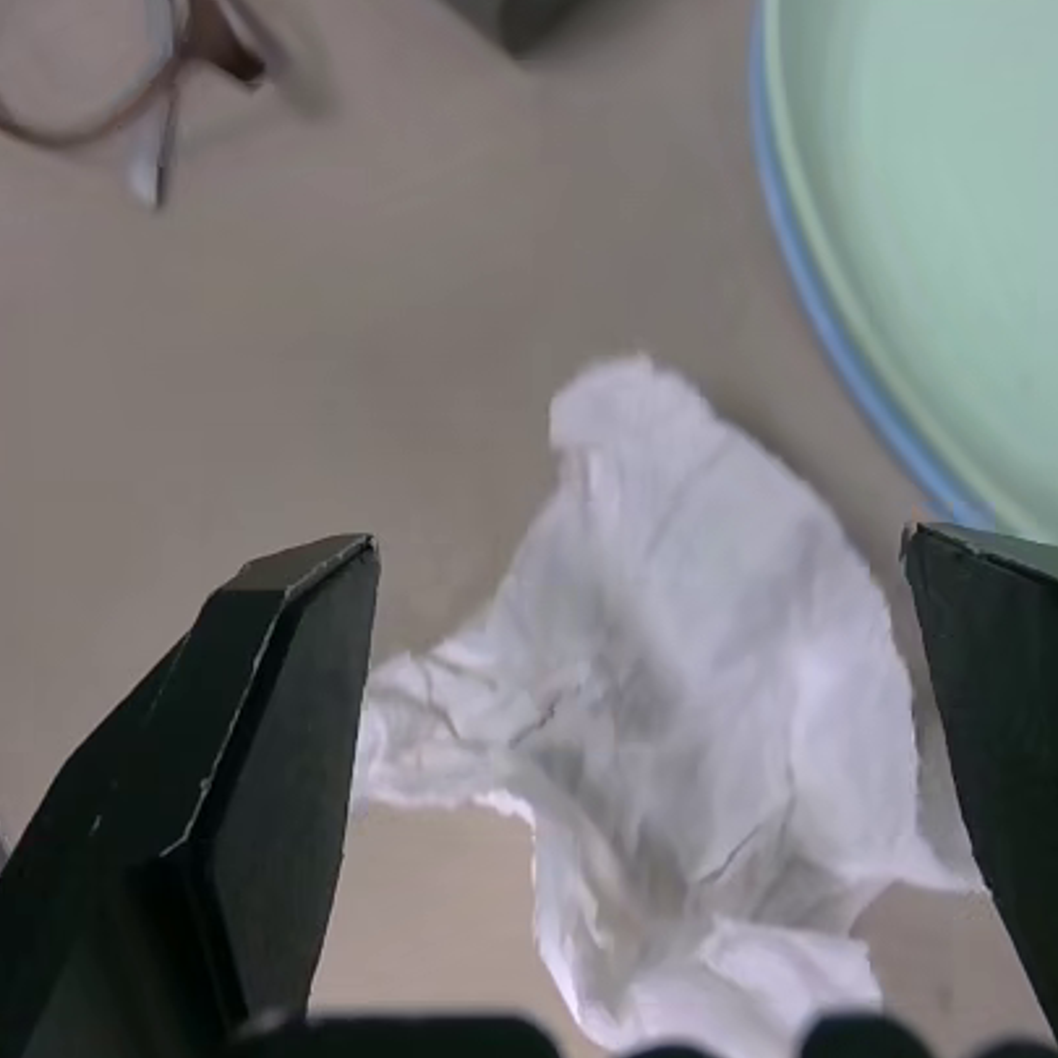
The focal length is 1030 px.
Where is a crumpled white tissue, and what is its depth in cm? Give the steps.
Position in the image: (670, 693)
Edge pixels: (533, 887), (861, 555)
Span in the image = √((861 − 533)² + (887 − 555)²) = 467 px
True span ≈ 6.3 cm
Depth = focal length × true span ÷ span in the image = 1030 × 6.3 ÷ 467 = 13.9 cm
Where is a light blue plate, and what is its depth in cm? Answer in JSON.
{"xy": [837, 340], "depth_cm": 15.5}
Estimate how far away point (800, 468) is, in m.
0.158
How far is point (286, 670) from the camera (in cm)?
7.4
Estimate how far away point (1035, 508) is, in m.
0.154
